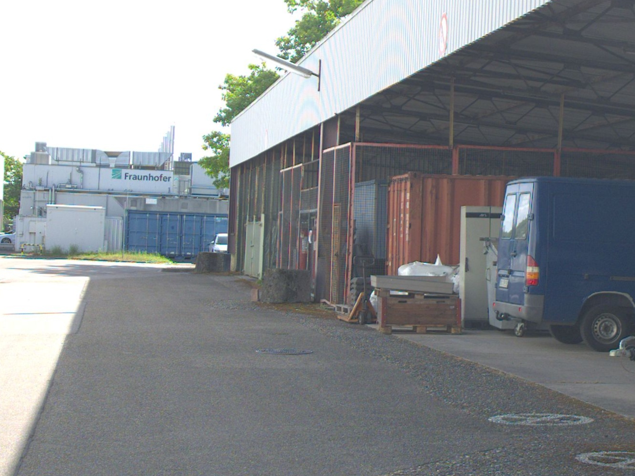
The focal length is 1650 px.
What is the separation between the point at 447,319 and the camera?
2494 cm

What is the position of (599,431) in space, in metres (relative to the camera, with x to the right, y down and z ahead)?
(2.19, 1.50, 12.83)

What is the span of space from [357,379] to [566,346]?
630cm

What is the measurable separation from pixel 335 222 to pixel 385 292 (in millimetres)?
7456

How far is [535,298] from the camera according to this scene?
71.9ft

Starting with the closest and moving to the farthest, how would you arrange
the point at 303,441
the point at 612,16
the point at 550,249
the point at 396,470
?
the point at 396,470 < the point at 303,441 < the point at 550,249 < the point at 612,16

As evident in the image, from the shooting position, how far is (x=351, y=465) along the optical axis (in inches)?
428

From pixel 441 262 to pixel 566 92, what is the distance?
11.2m

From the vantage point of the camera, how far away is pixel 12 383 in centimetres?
1595

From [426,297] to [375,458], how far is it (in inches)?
556

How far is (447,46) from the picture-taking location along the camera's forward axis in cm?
2297

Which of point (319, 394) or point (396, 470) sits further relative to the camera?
point (319, 394)

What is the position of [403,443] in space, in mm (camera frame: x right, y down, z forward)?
(627, 1488, 12048)

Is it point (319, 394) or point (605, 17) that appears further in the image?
point (605, 17)

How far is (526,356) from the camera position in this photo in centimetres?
2075

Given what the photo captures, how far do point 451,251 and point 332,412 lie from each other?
50.0 ft

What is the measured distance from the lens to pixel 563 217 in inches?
854

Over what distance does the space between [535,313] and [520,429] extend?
893cm

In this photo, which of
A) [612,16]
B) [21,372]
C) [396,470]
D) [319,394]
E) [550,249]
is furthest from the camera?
[612,16]

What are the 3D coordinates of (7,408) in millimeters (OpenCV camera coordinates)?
(-2601, 1423, 13844)

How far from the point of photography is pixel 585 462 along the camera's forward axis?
11.1 metres

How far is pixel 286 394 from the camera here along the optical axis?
613 inches

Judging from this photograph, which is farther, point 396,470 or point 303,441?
point 303,441
